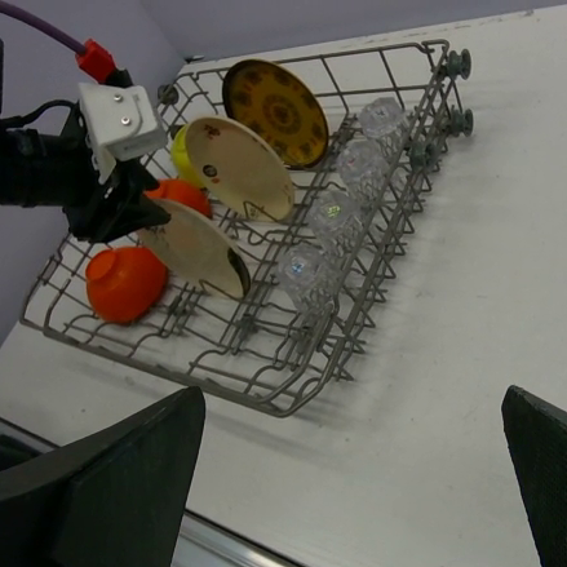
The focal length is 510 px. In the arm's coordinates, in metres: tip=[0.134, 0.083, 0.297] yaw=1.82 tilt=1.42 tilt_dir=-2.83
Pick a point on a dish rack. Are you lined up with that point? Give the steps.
Dish rack: at (253, 354)
Going straight down, the gripper lands at: (507, 519)
Gap right in the picture: about -0.242 m
Gap up in the picture: about 0.184 m
Picture right, in the arm's axes = (cos(yaw), sin(yaw)) = (cos(1.82), sin(1.82)) = (-0.247, 0.969)
Picture up, in the arm's axes = (-sin(yaw), cos(yaw)) = (-0.969, -0.247)
Move = gap right * picture right + gap up * picture up = -0.242 * (-0.247, 0.969) + 0.184 * (-0.969, -0.247) = (-0.119, -0.280) m
Target = tip + move = (0.134, 0.083) + (-0.119, -0.280) = (0.015, -0.197) m
Distance to move = sqrt((-0.119)^2 + (-0.280)^2) = 0.304 m
Lined up (within 0.02 m)? 0.304 >= 0.02, so no
